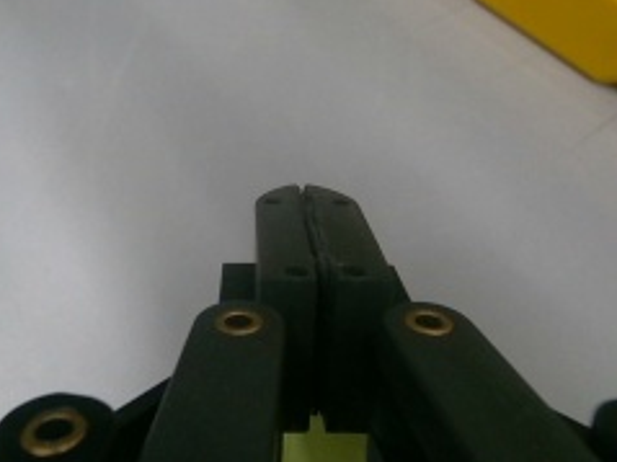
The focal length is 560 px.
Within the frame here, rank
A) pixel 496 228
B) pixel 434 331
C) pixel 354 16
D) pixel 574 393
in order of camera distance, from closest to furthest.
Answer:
1. pixel 434 331
2. pixel 574 393
3. pixel 496 228
4. pixel 354 16

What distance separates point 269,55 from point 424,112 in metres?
0.048

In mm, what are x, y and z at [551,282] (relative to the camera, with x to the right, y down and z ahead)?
(55, 12, 134)

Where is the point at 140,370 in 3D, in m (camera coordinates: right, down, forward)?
(-0.034, 0.028, 0.111)

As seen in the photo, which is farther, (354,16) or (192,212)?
(354,16)

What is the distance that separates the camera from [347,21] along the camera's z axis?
0.176 meters

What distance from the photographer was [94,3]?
6.63 inches

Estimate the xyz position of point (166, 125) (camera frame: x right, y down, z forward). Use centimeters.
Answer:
(-3.8, -2.8, 14.5)

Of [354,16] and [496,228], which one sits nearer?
[496,228]

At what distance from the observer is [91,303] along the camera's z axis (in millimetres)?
117

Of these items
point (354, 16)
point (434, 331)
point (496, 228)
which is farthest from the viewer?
point (354, 16)

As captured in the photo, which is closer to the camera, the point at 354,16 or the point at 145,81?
the point at 145,81

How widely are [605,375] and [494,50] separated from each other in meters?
0.101

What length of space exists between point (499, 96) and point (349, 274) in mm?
108

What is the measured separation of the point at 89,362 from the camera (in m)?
0.110

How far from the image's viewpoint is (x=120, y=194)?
13.2 centimetres

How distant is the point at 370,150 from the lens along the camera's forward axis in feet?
0.488

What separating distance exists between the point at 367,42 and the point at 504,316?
9.2cm

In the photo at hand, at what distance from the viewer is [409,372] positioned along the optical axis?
0.066m

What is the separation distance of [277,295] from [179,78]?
0.322ft

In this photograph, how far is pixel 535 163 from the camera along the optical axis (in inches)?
6.03

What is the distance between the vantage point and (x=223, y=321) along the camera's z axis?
0.235 ft
